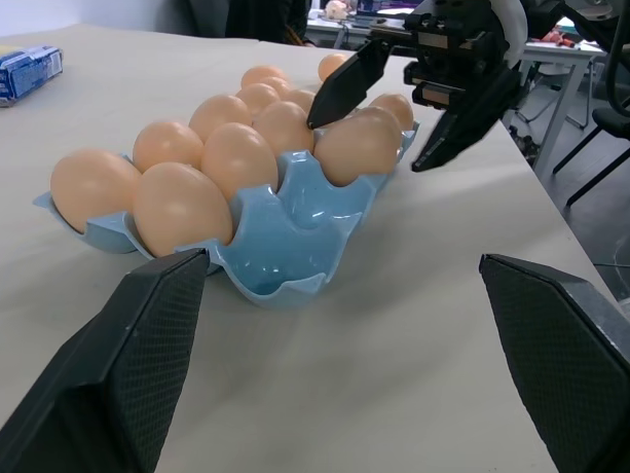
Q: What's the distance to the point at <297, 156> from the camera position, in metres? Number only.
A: 0.207
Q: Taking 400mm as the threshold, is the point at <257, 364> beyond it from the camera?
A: No.
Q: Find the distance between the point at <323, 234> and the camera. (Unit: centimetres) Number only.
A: 17.4
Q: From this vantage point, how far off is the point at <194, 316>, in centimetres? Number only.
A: 9.4
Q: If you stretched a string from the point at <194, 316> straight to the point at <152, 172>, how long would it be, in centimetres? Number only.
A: 9.1
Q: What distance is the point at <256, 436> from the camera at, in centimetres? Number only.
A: 12.3
